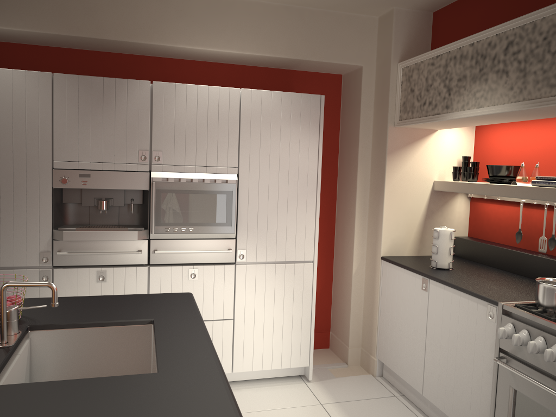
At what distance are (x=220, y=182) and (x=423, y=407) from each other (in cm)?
218

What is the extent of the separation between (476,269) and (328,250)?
1433mm

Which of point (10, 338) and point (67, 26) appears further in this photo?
point (67, 26)

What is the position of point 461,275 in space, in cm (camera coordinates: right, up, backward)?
(127, -48, -334)

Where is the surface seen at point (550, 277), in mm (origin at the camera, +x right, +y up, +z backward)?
(1792, -471, -3168)

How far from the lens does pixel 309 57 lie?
12.9 ft

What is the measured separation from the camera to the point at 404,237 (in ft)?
13.1

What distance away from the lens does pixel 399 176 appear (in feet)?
12.9

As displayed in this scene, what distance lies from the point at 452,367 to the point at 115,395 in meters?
2.34

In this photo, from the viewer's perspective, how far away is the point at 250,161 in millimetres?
3553

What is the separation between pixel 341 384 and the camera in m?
3.85

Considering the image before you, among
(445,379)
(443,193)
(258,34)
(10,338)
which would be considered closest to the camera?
(10,338)

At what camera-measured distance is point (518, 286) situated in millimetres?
3041

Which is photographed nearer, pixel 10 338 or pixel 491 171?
pixel 10 338

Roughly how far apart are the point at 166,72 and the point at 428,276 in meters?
2.64

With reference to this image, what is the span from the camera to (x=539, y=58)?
250cm

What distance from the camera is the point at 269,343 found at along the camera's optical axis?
372cm

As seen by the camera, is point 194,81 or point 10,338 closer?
point 10,338

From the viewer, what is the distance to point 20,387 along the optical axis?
1.43m

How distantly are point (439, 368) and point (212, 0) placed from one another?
3.12 meters

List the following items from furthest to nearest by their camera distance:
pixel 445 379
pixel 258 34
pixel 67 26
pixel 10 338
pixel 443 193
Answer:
pixel 443 193, pixel 258 34, pixel 67 26, pixel 445 379, pixel 10 338

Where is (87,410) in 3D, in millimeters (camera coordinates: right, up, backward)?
(-518, -557, -1310)

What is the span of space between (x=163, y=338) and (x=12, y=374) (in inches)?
20.5
